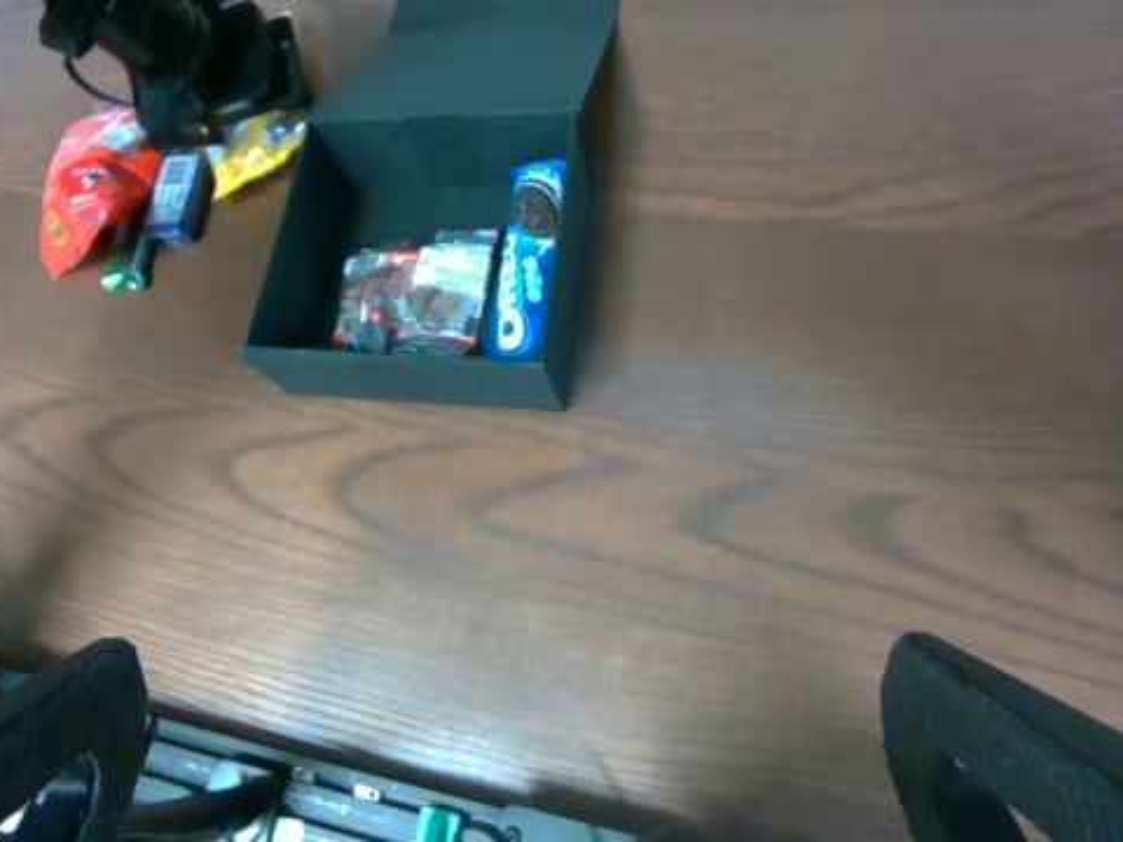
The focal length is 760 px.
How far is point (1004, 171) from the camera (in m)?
0.49
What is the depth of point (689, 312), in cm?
50.6
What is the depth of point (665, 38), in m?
0.59
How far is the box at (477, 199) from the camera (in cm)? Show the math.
True size ≈ 21.0 cm
Opposite edges: (293, 176), (588, 213)
Size in the image = √((588 − 293)² + (213 − 176)²) = 297 px
Distance from the camera = focal length × true size / size in the image = 760 × 21.0 / 297 = 53.7 cm
